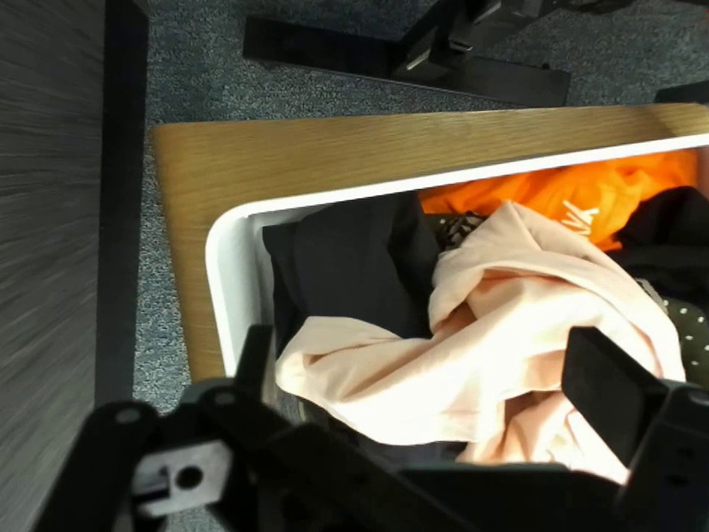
range to the spot at pixel (121, 433) (mm):
97
lens-to-spot at pixel (507, 507) distance (mm):
88
the spot at pixel (419, 407) camera depth (mm):
288
distance from camera to the spot at pixel (168, 180) (mm):
393
viewer distance to the spot at pixel (627, 284) (mm):
304
the spot at pixel (586, 243) distance from lens (mm):
318
the spot at pixel (617, 437) depth estimate (mm):
138
